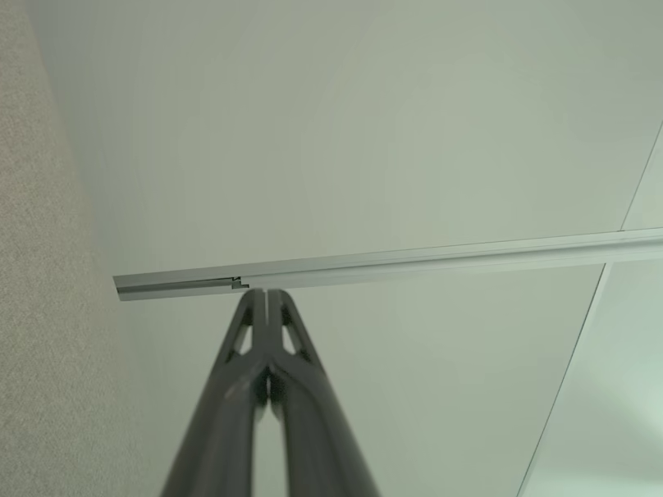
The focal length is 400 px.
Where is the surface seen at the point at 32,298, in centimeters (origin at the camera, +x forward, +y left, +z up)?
(22.7, 18.4, -3.1)

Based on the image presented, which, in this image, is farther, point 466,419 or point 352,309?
point 466,419

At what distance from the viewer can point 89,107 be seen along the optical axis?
0.54m

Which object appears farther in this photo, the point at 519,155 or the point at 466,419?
the point at 466,419

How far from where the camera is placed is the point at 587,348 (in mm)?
923

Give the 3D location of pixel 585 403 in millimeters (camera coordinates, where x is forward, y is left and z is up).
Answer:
(1015, -583, -361)

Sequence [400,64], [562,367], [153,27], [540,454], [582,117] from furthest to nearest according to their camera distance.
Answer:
[540,454] → [562,367] → [582,117] → [400,64] → [153,27]

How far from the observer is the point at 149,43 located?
0.52m

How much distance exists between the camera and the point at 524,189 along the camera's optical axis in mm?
715

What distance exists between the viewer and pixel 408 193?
0.69 metres

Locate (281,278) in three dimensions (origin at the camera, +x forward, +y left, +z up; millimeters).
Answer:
(723, 91, -55)

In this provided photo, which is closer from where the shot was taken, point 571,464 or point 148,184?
point 148,184

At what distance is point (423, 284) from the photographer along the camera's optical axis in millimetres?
781

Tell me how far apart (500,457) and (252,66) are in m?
1.07

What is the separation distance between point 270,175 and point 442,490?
970 mm

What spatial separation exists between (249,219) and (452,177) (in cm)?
33.6

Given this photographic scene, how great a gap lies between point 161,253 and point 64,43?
34.5 centimetres

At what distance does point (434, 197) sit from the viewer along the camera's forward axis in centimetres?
69.7

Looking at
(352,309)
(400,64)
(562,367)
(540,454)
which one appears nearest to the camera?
(400,64)

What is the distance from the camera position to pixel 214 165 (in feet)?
2.01

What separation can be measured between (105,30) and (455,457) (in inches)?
45.14

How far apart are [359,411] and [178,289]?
48.9cm

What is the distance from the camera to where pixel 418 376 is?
2.931 ft
